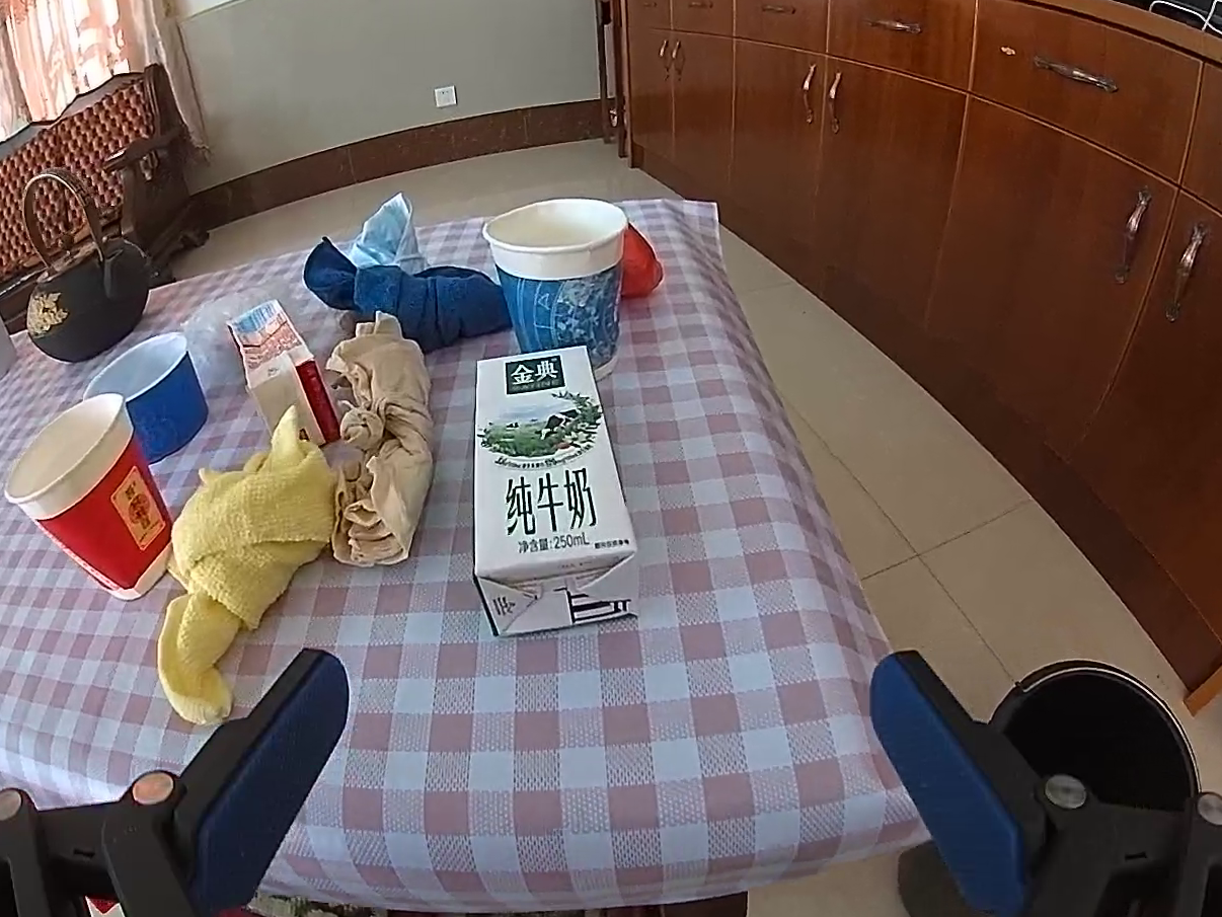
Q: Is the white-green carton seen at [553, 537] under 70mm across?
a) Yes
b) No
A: a) Yes
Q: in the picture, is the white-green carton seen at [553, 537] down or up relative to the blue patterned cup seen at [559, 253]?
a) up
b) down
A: b) down
